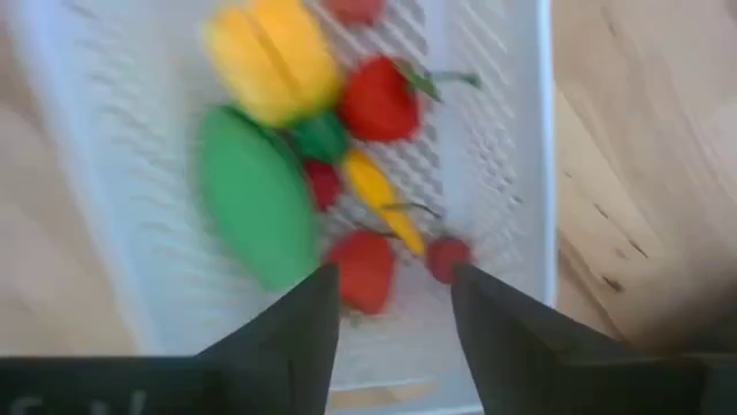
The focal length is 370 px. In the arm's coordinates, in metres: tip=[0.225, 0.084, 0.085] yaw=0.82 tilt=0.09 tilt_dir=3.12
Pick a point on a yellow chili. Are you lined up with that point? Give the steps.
Yellow chili: pixel (380, 197)
Spot straight below the gripper: (395, 193)
Gap right in the picture ≈ -0.008 m
Gap up in the picture ≈ -0.002 m
Picture right, in the arm's axes = (cos(yaw), sin(yaw)) = (cos(0.82), sin(0.82)) = (0.682, 0.731)
Picture up, in the arm's axes = (-sin(yaw), cos(yaw)) = (-0.731, 0.682)
Move = gap right × picture right + gap up × picture up = -0.008 × (0.682, 0.731) + (-0.002) × (-0.731, 0.682) = (-0.004, -0.007) m
Goal = tip + move = (0.225, 0.084) + (-0.004, -0.007) = (0.221, 0.077) m
Distance to move = √((-0.004)² + (-0.007)²) = 0.008 m
Lined up (within 0.02 m)? 0.008 < 0.02, so yes
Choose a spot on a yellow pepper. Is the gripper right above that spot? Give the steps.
Yellow pepper: pixel (274, 58)
Spot straight below the gripper: (395, 193)
Gap right in the picture ≈ -0.051 m
Gap up in the picture ≈ 0.065 m
Picture right, in the arm's axes = (cos(yaw), sin(yaw)) = (cos(0.82), sin(0.82)) = (0.682, 0.731)
Picture up, in the arm's axes = (-sin(yaw), cos(yaw)) = (-0.731, 0.682)
Move = gap right × picture right + gap up × picture up = -0.051 × (0.682, 0.731) + 0.065 × (-0.731, 0.682) = (-0.082, 0.007) m
Goal = tip + move = (0.225, 0.084) + (-0.082, 0.007) = (0.143, 0.091) m
Distance to move = √((-0.082)² + 0.007²) = 0.082 m
Lined up (within 0.02 m)? 0.082 ≥ 0.02, so no
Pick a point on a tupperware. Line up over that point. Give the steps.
Tupperware: pixel (506, 137)
Spot straight below the gripper: (395, 193)
Gap right in the picture ≈ 0.058 m
Gap up in the picture ≈ 0.030 m
Picture right, in the arm's axes = (cos(yaw), sin(yaw)) = (cos(0.82), sin(0.82)) = (0.682, 0.731)
Picture up, in the arm's axes = (-sin(yaw), cos(yaw)) = (-0.731, 0.682)
Move = gap right × picture right + gap up × picture up = 0.058 × (0.682, 0.731) + 0.030 × (-0.731, 0.682) = (0.018, 0.063) m
Goal = tip + move = (0.225, 0.084) + (0.018, 0.063) = (0.243, 0.147) m
Distance to move = √(0.018² + 0.063²) = 0.066 m
Lined up before moving (within 0.02 m)? 0.066 ≥ 0.02, so no
